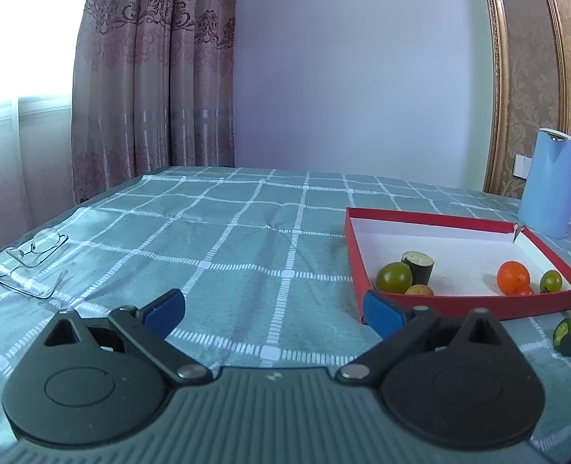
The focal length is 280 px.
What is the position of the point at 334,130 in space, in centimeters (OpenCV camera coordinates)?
(22.2, -44.9, 116.9)

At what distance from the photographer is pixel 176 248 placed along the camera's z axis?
1.012 ft

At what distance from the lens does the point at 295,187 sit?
1.848ft

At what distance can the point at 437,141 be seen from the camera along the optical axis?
1.013 meters

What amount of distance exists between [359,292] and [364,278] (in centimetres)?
1.5

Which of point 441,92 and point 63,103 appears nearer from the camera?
point 63,103

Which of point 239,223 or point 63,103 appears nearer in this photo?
point 239,223

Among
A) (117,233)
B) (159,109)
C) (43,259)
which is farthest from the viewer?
(159,109)

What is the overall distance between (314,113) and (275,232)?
38.73 inches

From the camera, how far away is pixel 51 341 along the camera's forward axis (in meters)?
0.063

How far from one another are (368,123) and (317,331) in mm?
1105

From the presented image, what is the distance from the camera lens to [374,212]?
1.198 ft

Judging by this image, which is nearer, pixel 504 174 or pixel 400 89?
pixel 504 174

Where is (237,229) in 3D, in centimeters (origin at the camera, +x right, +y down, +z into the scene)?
(-6.4, -0.4, 36.7)

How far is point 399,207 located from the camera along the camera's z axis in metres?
0.488

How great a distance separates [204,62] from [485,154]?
1309 millimetres

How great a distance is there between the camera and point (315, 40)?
1.037 meters

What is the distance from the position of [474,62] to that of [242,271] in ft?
4.118

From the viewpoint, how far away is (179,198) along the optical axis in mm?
474

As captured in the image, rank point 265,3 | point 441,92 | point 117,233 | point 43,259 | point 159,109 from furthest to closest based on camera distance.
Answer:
point 265,3, point 441,92, point 159,109, point 117,233, point 43,259

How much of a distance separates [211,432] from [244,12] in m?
1.551

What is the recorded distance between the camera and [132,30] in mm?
639

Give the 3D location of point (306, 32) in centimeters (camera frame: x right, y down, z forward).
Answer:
(10.7, -90.8, 103.2)
